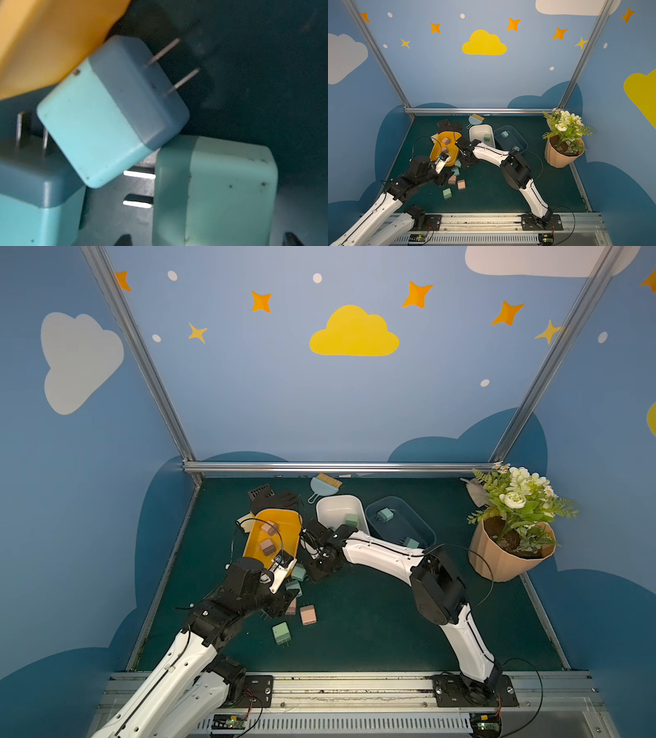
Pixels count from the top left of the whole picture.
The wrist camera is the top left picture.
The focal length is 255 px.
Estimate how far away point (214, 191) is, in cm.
9.3
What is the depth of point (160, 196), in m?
0.10
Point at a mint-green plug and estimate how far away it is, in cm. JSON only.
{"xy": [214, 201], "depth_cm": 9.4}
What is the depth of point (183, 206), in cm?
9.5
